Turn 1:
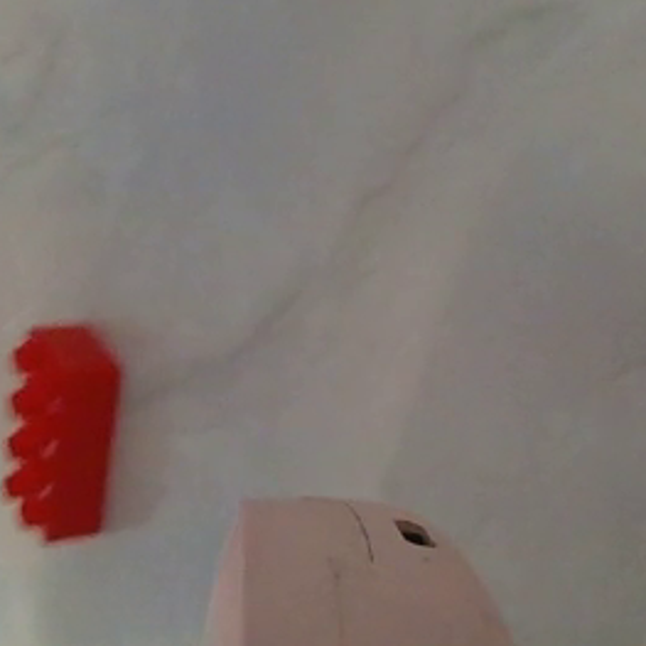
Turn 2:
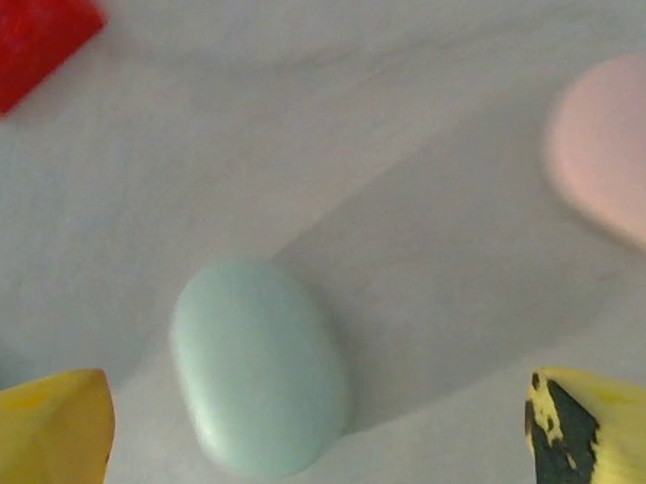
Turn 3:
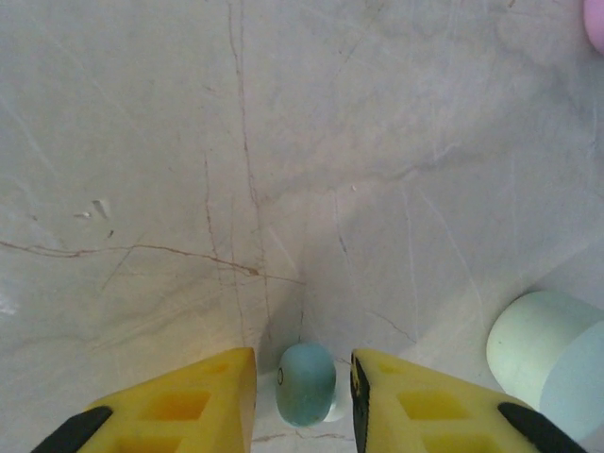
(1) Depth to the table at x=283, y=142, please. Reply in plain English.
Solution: The depth is 7.9 centimetres.
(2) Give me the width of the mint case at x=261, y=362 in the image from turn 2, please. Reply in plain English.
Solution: 4.5 centimetres wide.
